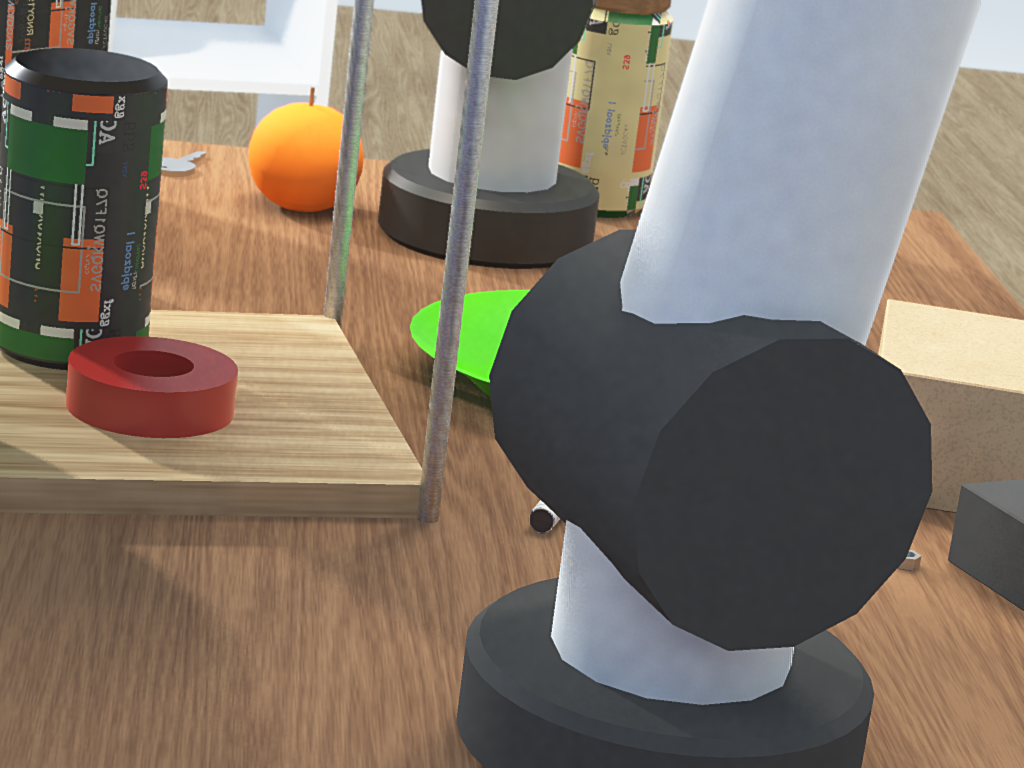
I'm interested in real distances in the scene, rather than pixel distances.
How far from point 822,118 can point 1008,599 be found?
0.31 meters

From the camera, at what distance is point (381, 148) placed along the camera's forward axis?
15.027 ft

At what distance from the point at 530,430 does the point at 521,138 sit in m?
0.56

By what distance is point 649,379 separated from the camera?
2.551 ft

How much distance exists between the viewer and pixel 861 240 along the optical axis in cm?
78.4

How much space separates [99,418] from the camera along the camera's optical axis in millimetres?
1042

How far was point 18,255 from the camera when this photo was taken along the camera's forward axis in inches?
42.84

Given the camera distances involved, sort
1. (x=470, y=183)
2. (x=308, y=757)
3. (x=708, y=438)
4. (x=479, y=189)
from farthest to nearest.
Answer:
(x=479, y=189), (x=470, y=183), (x=308, y=757), (x=708, y=438)

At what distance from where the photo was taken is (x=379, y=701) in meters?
0.88

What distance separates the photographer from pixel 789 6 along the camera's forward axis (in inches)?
30.14

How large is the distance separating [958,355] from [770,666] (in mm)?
327

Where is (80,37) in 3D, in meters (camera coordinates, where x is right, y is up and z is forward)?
(-0.198, 0.159, 1.231)

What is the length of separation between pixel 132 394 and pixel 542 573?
176 millimetres

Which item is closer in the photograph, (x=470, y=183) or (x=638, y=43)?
(x=470, y=183)

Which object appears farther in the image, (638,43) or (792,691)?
(638,43)

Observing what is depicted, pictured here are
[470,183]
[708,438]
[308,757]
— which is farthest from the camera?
[470,183]

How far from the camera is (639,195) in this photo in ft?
4.87

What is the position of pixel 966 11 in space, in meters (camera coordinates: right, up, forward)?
(0.132, 0.108, 0.776)

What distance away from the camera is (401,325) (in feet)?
4.13

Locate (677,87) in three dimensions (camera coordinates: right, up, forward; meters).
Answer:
(0.329, 0.590, 5.332)

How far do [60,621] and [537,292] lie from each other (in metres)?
0.20

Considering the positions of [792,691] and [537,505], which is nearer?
[792,691]

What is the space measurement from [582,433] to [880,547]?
0.316 feet
